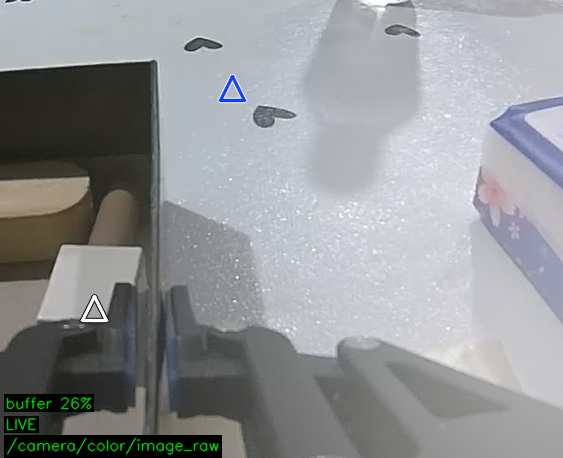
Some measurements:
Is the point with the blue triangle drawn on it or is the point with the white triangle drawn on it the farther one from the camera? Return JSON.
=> {"estimate": "point with the blue triangle drawn on it"}
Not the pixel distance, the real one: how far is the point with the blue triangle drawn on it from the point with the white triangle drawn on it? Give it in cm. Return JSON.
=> {"estimate_cm": 21.3}
